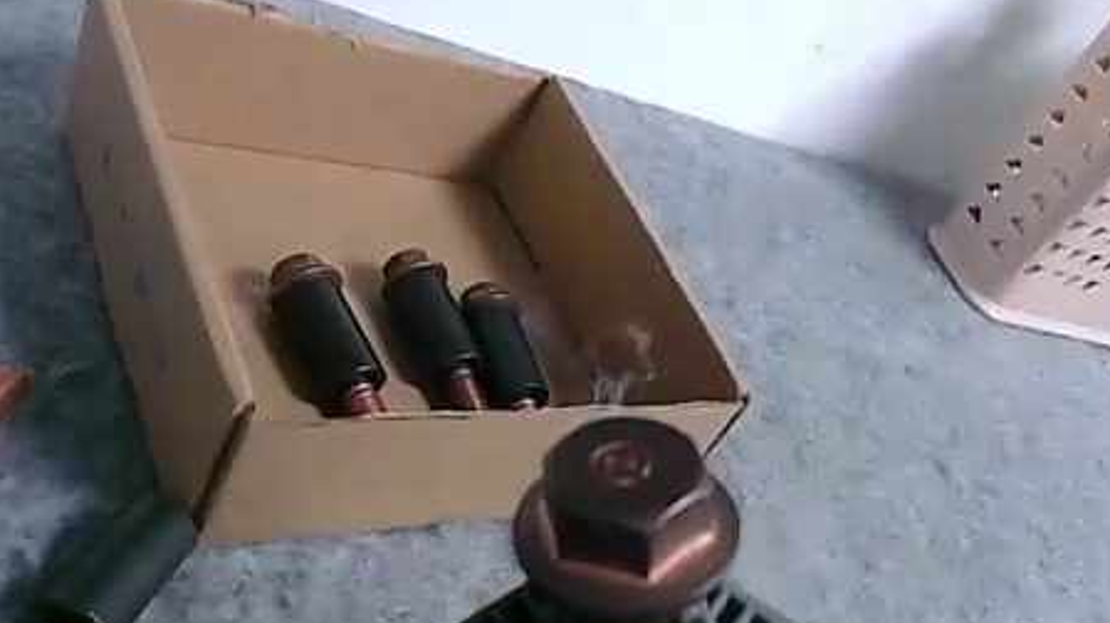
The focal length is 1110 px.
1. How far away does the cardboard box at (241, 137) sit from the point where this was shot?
14.0 inches
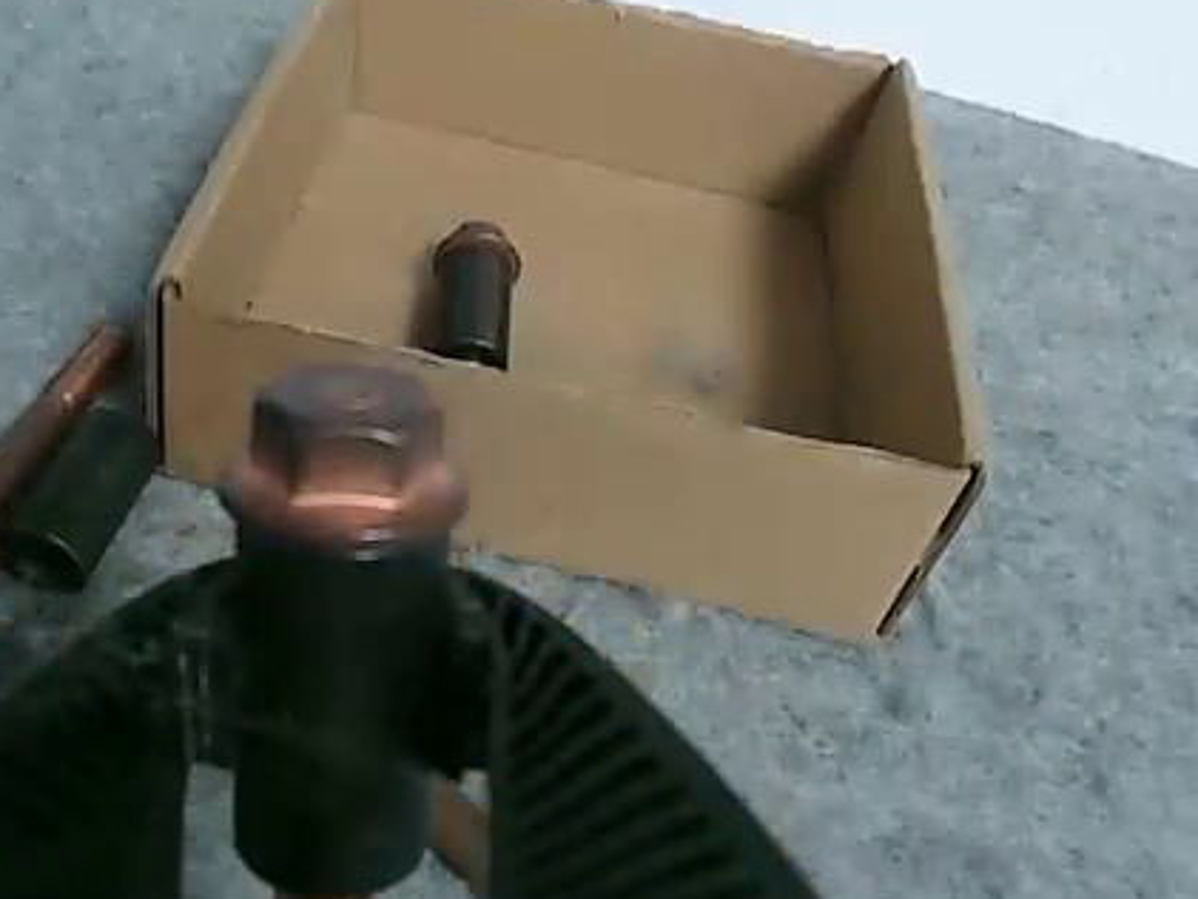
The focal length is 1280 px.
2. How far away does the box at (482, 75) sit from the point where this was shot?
14.1 inches
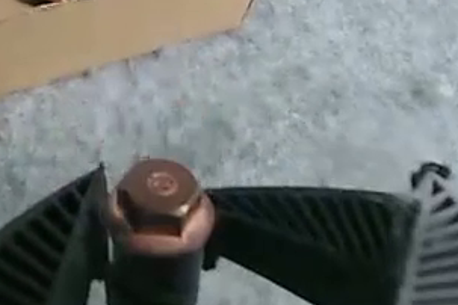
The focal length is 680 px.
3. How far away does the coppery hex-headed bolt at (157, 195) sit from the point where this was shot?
4.7 inches
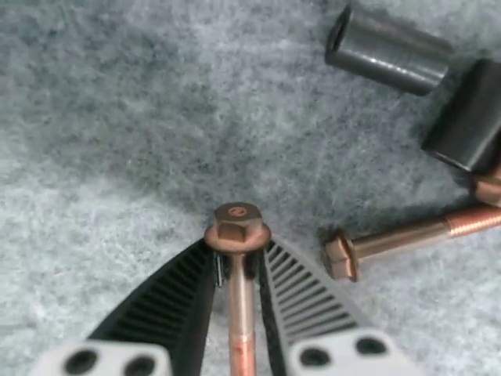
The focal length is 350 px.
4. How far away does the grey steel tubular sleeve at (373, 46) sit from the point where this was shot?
4.2 inches
